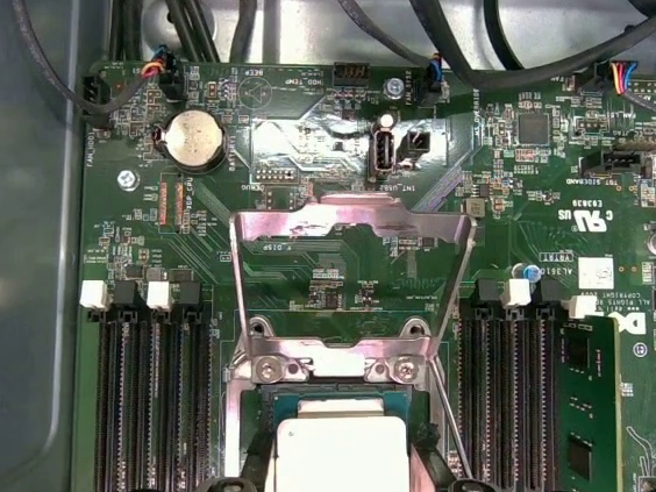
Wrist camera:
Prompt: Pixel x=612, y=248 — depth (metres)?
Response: It's 0.171 metres away.

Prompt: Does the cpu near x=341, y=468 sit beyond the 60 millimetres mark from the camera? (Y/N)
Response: Y.

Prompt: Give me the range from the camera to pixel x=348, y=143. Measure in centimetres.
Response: About 16.9 centimetres from the camera.

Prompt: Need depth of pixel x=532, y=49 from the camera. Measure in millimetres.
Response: That's 191 millimetres.

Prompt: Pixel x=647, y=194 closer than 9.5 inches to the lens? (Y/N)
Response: Y.

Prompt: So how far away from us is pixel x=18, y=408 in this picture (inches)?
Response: I'd say 5.0 inches.

